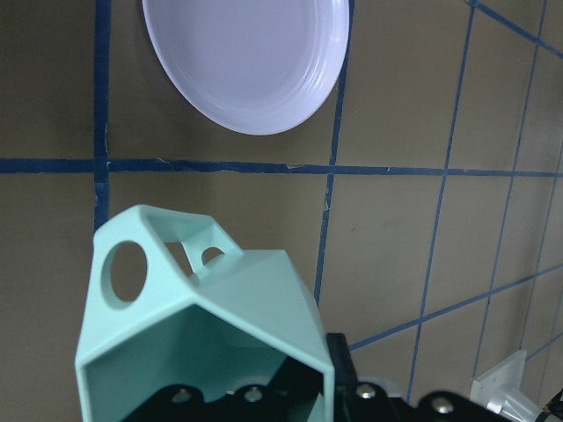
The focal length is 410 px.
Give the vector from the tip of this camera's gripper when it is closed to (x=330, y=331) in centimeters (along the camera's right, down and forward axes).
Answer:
(4.6, 9.1, 35.0)

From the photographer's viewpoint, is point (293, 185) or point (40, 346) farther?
point (293, 185)

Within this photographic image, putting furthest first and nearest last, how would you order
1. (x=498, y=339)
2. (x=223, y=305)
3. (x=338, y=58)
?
1. (x=498, y=339)
2. (x=338, y=58)
3. (x=223, y=305)

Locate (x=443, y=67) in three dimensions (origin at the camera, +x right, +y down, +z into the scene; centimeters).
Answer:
(21.5, -19.5, 54.7)

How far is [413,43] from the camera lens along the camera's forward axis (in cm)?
49.6

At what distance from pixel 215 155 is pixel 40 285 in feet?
0.544

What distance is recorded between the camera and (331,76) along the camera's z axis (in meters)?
0.391

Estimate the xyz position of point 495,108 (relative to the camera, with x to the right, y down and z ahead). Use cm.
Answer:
(34.6, -17.0, 66.6)

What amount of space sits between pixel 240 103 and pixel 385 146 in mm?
224

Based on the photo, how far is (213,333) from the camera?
0.707ft

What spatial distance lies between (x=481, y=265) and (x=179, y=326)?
2.312 feet

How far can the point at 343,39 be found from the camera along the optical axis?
388mm

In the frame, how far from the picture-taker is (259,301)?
14.1 cm

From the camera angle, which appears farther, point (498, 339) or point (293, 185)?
point (498, 339)

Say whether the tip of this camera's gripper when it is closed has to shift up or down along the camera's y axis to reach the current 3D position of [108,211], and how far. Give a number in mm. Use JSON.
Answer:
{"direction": "up", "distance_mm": 58}

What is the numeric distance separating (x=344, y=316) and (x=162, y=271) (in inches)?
16.65

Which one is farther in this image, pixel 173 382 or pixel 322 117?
pixel 322 117

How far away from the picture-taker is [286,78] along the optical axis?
380 mm

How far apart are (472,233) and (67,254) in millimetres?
637

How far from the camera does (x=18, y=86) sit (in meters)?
0.255

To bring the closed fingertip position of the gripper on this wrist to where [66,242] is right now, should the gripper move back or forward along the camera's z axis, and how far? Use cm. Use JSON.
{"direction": "forward", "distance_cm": 13.2}

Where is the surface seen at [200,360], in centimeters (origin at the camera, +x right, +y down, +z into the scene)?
(-4.1, 7.2, 19.8)

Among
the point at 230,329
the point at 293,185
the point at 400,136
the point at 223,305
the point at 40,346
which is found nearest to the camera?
the point at 223,305

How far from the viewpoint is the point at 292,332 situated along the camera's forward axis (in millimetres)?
137

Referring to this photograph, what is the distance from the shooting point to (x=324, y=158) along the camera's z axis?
17.34 inches

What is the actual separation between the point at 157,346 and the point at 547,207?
3.277ft

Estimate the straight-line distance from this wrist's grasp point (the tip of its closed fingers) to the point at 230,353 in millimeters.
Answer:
71
